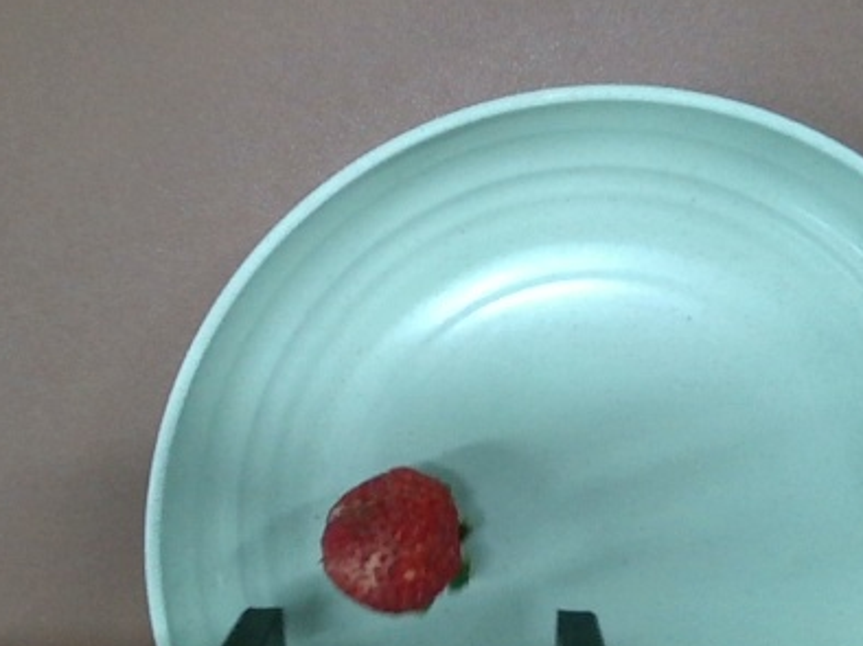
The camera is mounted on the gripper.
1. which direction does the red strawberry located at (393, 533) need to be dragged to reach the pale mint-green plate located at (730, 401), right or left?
right
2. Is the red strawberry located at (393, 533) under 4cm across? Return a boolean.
true
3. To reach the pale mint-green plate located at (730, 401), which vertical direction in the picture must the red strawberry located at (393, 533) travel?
up
